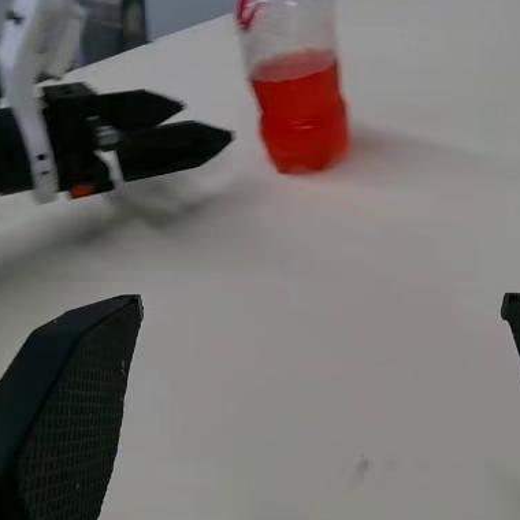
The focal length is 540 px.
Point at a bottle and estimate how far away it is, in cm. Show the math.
Position in the image: (286, 7)
Endpoints: (246, 56), (335, 44)
Apparent size = sqrt((335 - 246)^2 + (56 - 44)^2) = 90 px
True size ≈ 5.6 cm
Depth = focal length * true size / apparent size = 540 * 5.6 / 90 = 33.6 cm
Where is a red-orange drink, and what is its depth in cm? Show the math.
Position in the image: (296, 85)
Endpoints: (292, 54), (311, 171)
Apparent size = sqrt((311 - 292)^2 + (171 - 54)^2) = 119 px
True size ≈ 7.5 cm
Depth = focal length * true size / apparent size = 540 * 7.5 / 119 = 34.0 cm
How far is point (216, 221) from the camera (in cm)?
33.2
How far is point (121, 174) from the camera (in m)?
0.330
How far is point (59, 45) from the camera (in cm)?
28.9
